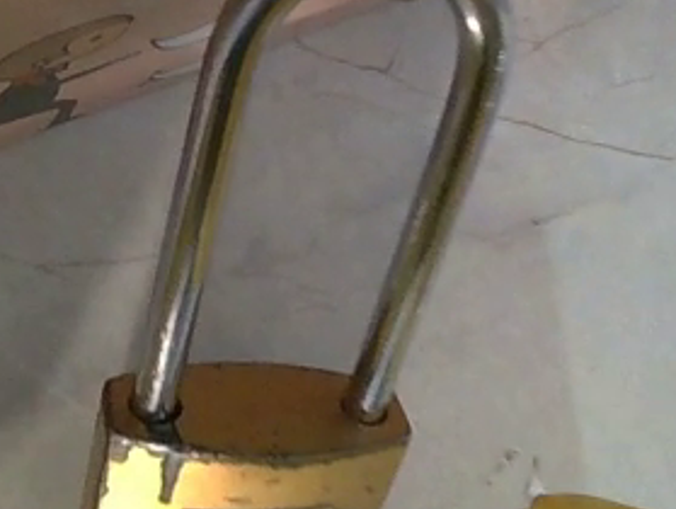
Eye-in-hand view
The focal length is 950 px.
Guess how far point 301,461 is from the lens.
~88 millimetres.
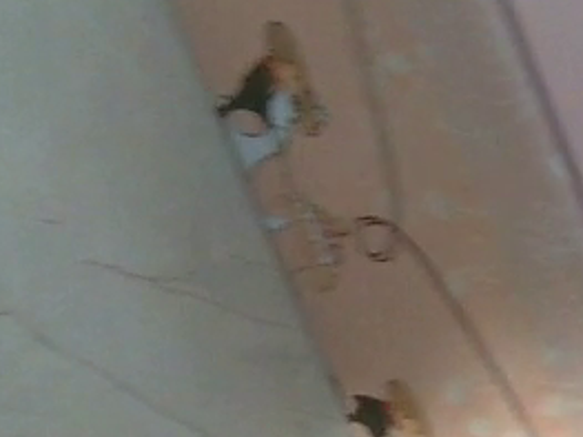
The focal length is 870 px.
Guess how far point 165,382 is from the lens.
~158 millimetres.
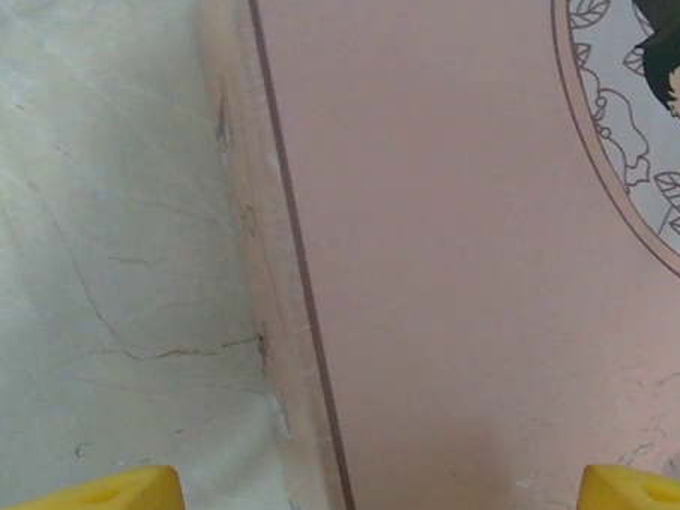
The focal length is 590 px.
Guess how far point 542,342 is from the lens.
~104 millimetres.
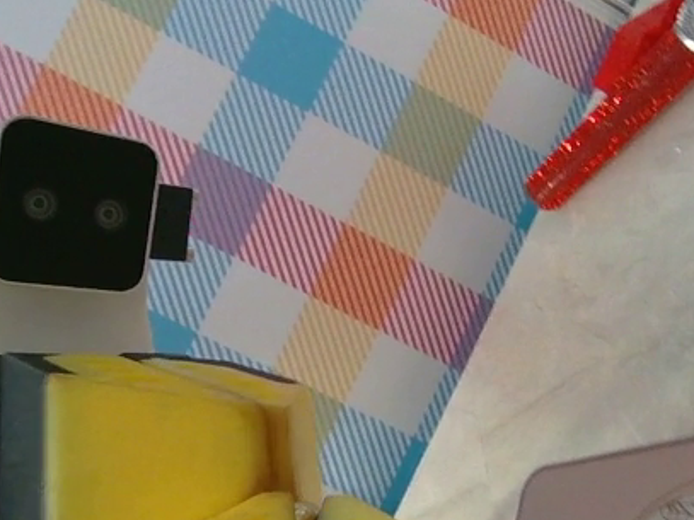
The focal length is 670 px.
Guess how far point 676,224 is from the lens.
~479 millimetres.
